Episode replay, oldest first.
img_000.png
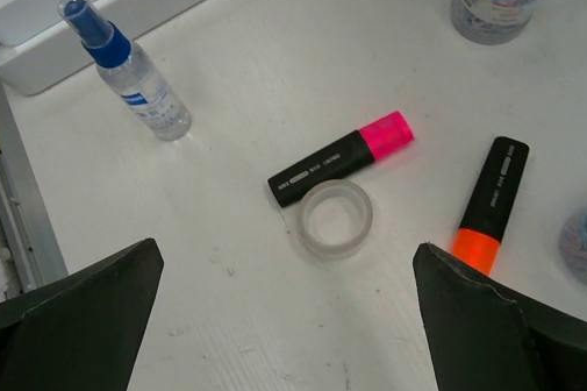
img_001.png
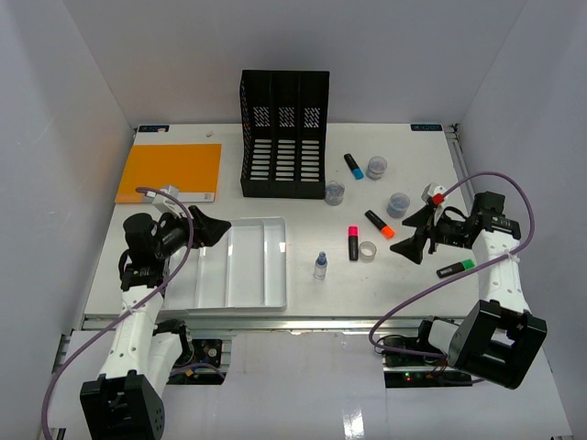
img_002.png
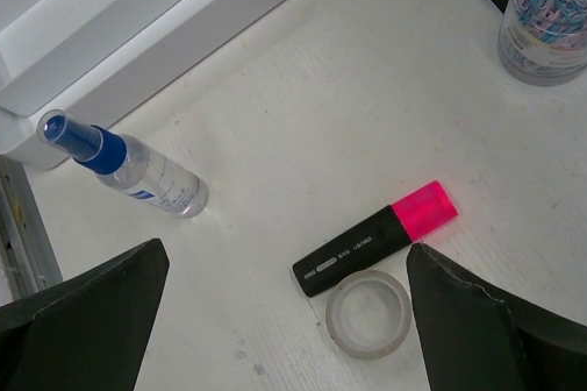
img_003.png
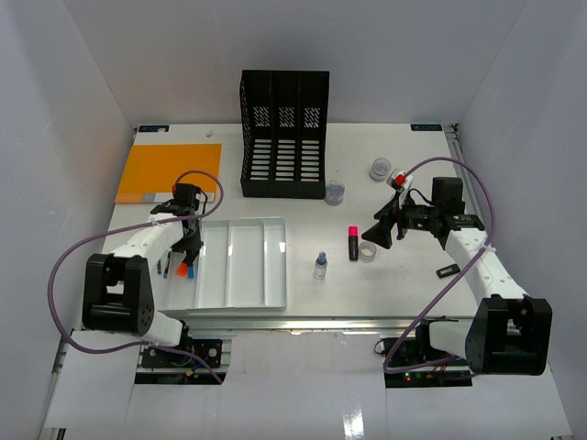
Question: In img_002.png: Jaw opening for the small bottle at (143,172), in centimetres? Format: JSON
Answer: {"answer_cm": 2.9}

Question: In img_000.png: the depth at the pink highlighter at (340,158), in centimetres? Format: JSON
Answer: {"answer_cm": 31.4}

